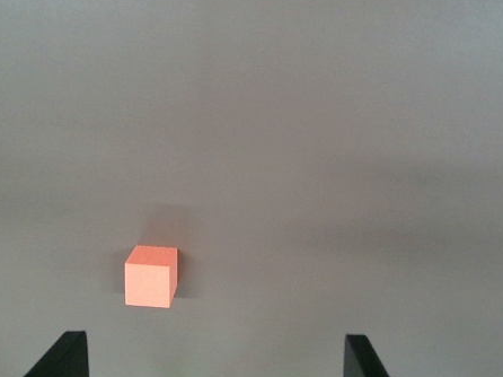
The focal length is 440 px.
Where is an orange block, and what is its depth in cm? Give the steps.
Pixel: (151, 265)
Endpoints: (148, 306), (152, 246)
Apparent span = sqrt((152 - 148)**2 + (306 - 246)**2) = 60 px
Real span ~ 8.3 cm
Depth = focal length * real span / apparent span = 440 * 8.3 / 60 = 60.9 cm
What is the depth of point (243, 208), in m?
0.612
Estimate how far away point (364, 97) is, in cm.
56.4
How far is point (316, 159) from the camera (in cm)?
59.0
